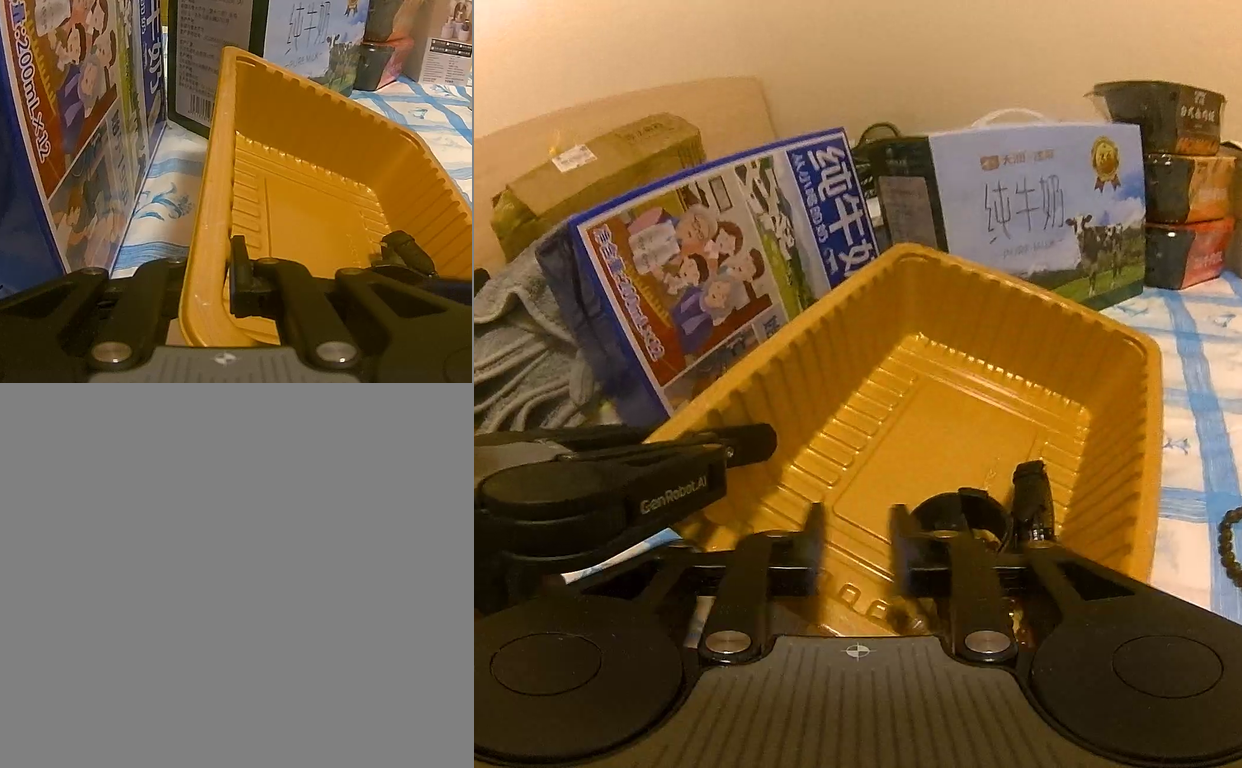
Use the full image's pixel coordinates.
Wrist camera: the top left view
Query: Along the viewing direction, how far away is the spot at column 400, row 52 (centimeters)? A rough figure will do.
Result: 57 cm
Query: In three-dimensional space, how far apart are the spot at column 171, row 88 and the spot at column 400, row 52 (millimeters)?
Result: 406 mm
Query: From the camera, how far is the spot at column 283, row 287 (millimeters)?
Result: 91 mm
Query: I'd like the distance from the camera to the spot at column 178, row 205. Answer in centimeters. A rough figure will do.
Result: 31 cm
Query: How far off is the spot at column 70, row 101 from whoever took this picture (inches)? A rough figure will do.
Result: 7 in
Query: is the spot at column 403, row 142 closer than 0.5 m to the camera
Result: yes
